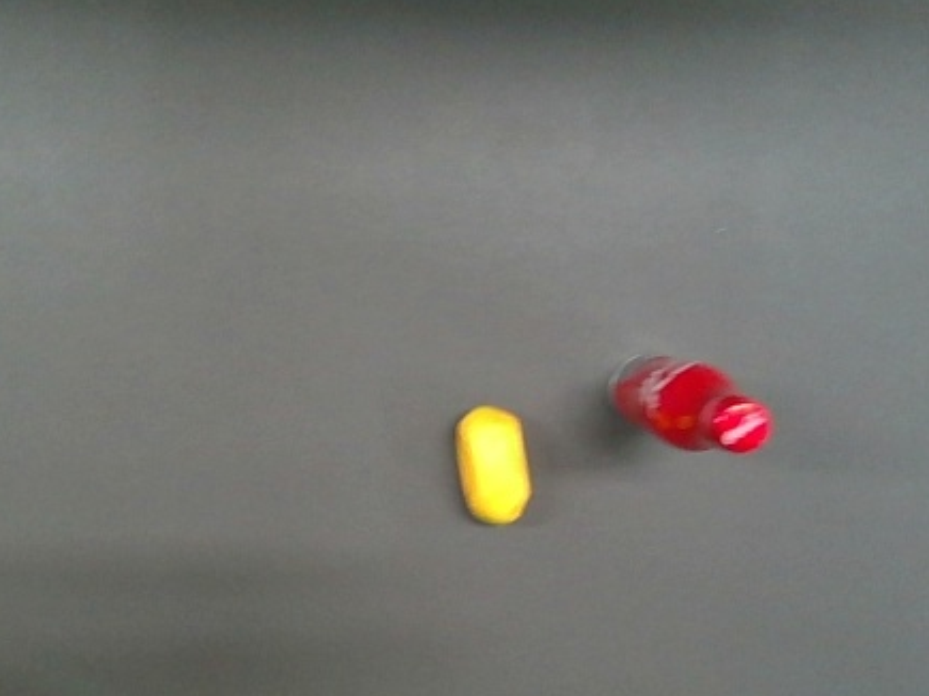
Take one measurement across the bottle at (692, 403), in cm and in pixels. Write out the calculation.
Real size ≈ 4.9 cm
Edge pixels: (669, 444), (713, 368)
Size in the image = √((713 - 669)² + (444 - 368)²) = 88 px
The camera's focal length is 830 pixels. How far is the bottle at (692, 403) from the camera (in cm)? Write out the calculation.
Distance = focal length × real size / size in the image = 830 × 4.9 / 88 = 46.2 cm
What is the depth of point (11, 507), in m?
0.599
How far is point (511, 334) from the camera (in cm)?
57.8
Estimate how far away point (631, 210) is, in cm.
56.3
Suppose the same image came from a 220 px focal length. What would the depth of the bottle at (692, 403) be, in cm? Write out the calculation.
Distance = focal length × real size / size in the image = 220 × 4.9 / 88 = 12.2 cm
